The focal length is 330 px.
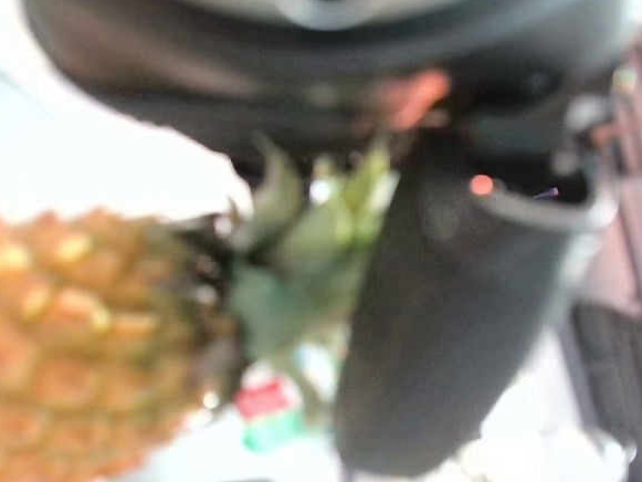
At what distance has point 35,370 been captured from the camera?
8.0 centimetres

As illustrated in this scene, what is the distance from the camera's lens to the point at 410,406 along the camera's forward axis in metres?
0.064

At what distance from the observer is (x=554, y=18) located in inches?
1.68

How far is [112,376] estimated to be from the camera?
0.087 meters

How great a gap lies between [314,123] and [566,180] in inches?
1.64

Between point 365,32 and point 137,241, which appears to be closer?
point 365,32

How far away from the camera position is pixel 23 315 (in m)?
0.081

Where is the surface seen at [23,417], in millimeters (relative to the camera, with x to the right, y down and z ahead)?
(-70, 41, 77)

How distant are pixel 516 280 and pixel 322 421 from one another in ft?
0.231

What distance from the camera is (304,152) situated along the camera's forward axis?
7.2 centimetres

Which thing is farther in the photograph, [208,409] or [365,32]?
[208,409]

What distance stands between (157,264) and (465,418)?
82mm

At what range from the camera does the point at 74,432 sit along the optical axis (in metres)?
0.083

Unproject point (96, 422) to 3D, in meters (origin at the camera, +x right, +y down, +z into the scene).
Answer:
(-0.058, 0.047, 0.085)

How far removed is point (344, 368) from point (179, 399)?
0.170ft

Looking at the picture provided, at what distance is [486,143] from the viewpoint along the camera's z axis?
5.2cm

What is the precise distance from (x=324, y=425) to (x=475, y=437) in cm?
4.1

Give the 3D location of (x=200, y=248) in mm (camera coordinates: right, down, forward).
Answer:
(-32, 2, 90)

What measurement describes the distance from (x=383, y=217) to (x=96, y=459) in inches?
3.85

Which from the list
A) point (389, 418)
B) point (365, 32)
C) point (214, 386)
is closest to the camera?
point (365, 32)

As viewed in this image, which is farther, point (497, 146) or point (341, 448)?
point (341, 448)

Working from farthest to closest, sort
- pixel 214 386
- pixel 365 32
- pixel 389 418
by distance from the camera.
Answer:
pixel 214 386, pixel 389 418, pixel 365 32

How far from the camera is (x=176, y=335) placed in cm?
9.1
